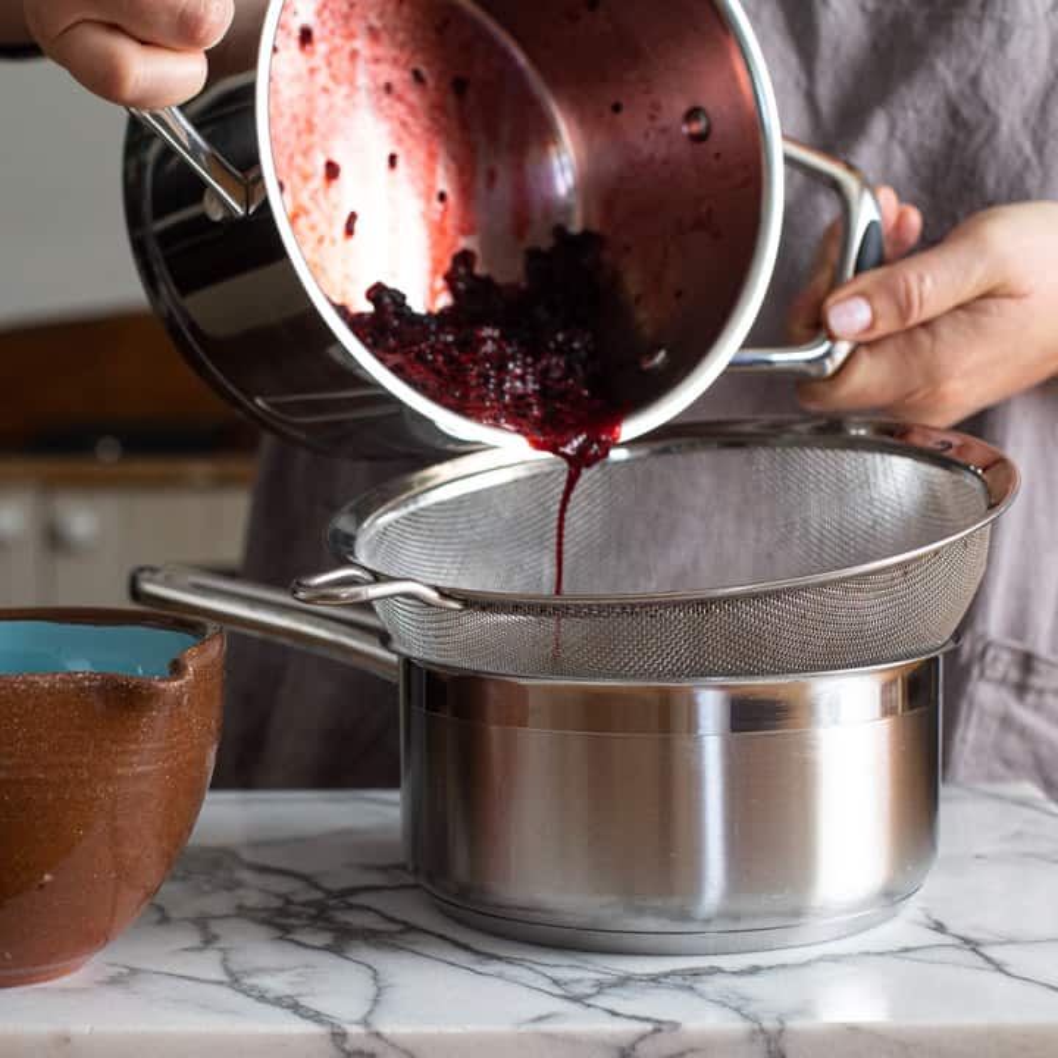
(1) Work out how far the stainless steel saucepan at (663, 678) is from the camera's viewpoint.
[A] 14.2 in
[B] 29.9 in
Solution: B
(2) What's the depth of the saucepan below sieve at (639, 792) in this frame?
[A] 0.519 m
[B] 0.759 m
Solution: B
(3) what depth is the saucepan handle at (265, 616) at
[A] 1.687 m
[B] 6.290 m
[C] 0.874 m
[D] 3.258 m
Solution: C
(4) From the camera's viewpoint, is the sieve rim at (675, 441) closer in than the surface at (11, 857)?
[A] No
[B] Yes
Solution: A
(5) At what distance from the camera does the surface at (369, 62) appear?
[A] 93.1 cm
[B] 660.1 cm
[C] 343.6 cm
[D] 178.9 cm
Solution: A
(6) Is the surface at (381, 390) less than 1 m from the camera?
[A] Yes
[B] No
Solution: A
